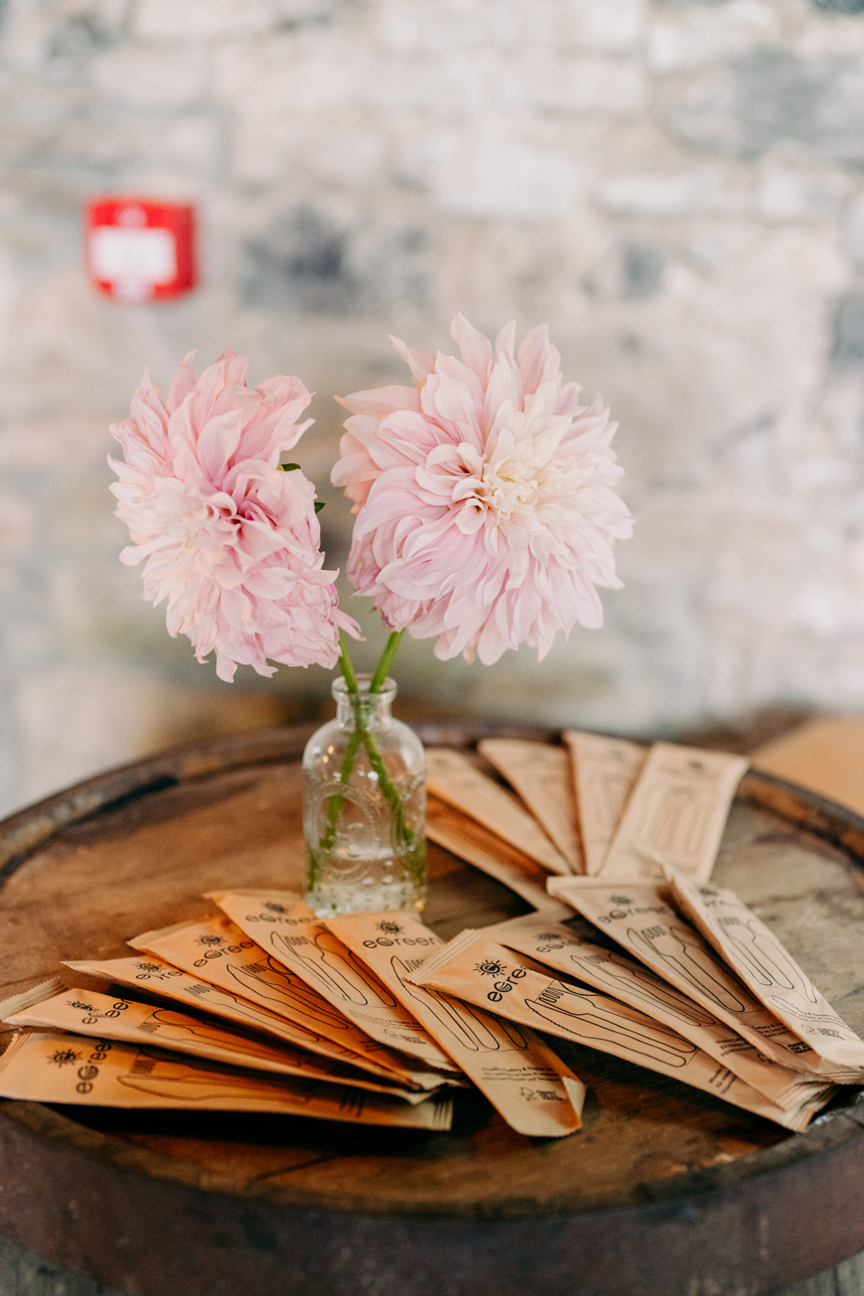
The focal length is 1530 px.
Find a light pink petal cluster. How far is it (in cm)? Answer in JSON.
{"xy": [482, 496], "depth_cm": 73.8}
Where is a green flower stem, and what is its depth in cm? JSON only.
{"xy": [365, 741], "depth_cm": 84.1}
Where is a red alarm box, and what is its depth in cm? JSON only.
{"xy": [140, 248], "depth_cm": 120.8}
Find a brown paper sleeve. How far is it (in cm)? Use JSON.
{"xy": [469, 1029], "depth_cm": 74.3}
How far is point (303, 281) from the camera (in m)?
1.255
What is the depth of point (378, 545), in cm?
74.3
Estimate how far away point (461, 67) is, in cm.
119.9
